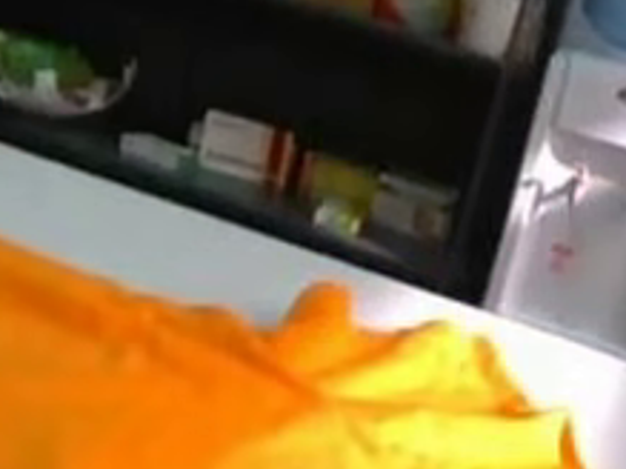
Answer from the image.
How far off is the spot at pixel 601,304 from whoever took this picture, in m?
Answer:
1.49 m.
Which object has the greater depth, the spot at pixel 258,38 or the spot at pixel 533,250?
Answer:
The spot at pixel 258,38.
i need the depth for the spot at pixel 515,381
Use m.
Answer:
0.48 m.
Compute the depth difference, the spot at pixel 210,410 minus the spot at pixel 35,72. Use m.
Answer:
-1.53 m.
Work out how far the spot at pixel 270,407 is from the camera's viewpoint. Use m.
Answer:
0.41 m.
